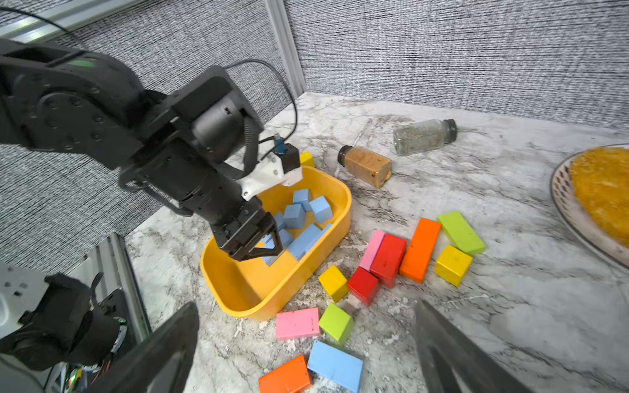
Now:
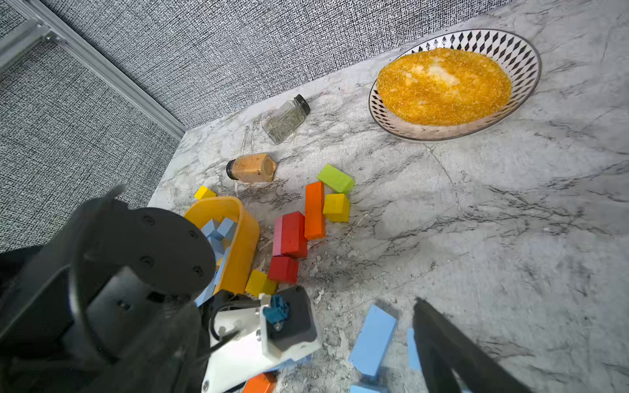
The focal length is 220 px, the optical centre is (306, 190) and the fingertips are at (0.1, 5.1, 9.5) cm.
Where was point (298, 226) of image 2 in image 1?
[399, 255]
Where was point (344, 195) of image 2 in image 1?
[470, 258]
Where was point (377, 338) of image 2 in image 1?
out of view
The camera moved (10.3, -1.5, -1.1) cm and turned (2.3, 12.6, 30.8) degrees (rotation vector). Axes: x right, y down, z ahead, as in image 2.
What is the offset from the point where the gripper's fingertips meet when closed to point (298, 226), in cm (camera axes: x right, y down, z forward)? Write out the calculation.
In image 1: (399, 255)
Lens distortion: small
Without the rotation = (399, 255) rotated by (-2.3, -12.6, -30.8) degrees = (369, 218)
Shift in x = 369 - 298 = 71 px
Pixels from centre = 369 - 306 = 63 px
Depth = (focal length × move right - pixels from centre × move ahead) / shift = (220 × 10.3 - 63 × (-1.1)) / 71 = (2266 - (-69.3)) / 71 = 2335.3 / 71 = 32.9 cm
Right of the camera ≈ -1.2 cm
Down from the camera ≈ 5.1 cm
Offset = (right, down, depth) - fingertips = (-1.2, 5.1, 32.9) - (0.1, 5.1, 9.5) = (-1.3, 0.0, 23.4) cm
Between the fingers? no
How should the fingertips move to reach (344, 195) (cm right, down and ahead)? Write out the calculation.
In image 1: (470, 258)
Lens distortion: small
Without the rotation = (470, 258) rotated by (-2.3, -12.6, -30.8) degrees = (418, 187)
Shift in x = 418 - 344 = 74 px
Pixels from centre = 418 - 306 = 112 px
Depth = (focal length × move right - pixels from centre × move ahead) / shift = (220 × 10.3 - 112 × (-1.1)) / 74 = (2266 - (-123.2)) / 74 = 2389.2 / 74 = 32.3 cm
Right of the camera = (x - centre x) × depth / focal length = (344 - 306) × 32.3 / 220 = 5.6 cm
Down from the camera = (y - centre y) × depth / focal length = (195 - 190) × 32.3 / 220 = 0.7 cm
Offset = (right, down, depth) - fingertips = (5.6, 0.7, 32.3) - (0.1, 5.1, 9.5) = (5.5, -4.4, 22.8) cm
Between the fingers? no
